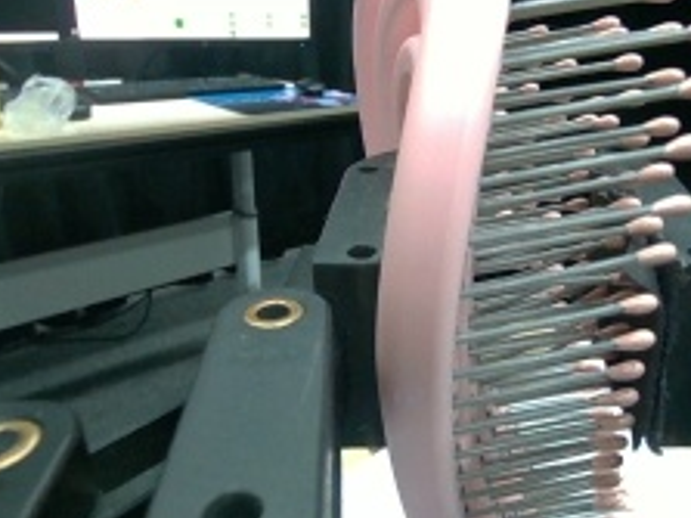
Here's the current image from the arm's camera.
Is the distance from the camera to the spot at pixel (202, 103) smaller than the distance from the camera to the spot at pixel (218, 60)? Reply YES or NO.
YES
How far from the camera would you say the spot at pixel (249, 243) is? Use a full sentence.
In this image, the depth of the spot at pixel (249, 243) is roughly 1.90 m.
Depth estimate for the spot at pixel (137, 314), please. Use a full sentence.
The distance between the camera and the spot at pixel (137, 314) comes out to 2.21 m.
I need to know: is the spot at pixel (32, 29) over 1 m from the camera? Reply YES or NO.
YES
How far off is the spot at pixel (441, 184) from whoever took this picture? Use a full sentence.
The camera sees the spot at pixel (441, 184) at a depth of 0.07 m.
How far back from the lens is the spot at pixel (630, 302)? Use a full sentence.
The picture puts the spot at pixel (630, 302) at a depth of 0.08 m.
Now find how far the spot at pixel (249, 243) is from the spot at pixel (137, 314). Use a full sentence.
From the spot at pixel (137, 314) to the spot at pixel (249, 243) it is 0.53 m.
